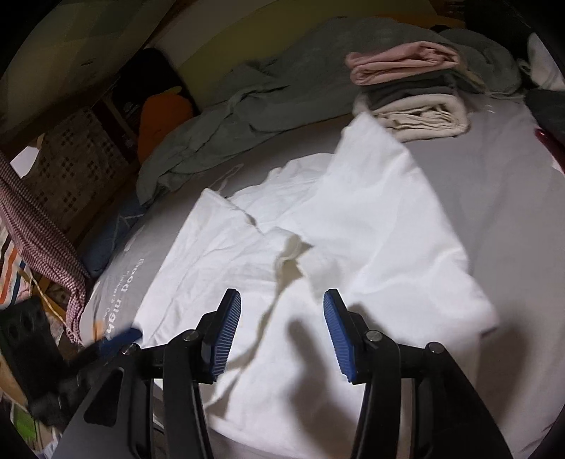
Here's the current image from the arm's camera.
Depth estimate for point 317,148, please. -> approximately 35.7 centimetres
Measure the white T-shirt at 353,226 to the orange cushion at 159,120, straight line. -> approximately 118.3 centimetres
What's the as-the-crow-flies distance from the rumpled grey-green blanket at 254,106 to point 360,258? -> approximately 59.5 centimetres
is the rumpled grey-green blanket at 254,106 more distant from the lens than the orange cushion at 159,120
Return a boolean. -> false
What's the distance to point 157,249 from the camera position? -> approximately 42.3 centimetres
